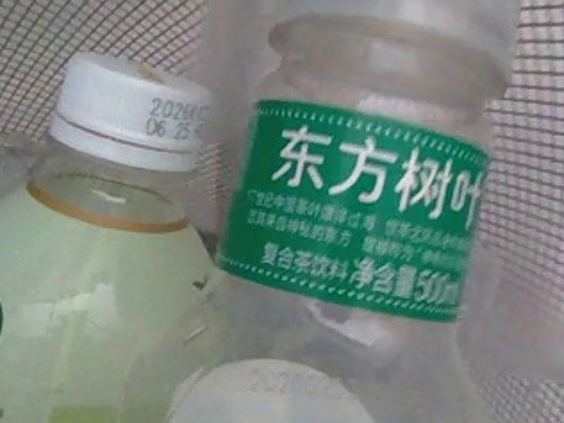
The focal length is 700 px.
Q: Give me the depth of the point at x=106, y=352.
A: Maybe 13.9 cm.
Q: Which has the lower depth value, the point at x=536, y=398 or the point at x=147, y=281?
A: It looks like the point at x=147, y=281 is nearer.
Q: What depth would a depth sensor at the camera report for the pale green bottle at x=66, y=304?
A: It's 13.7 cm away.
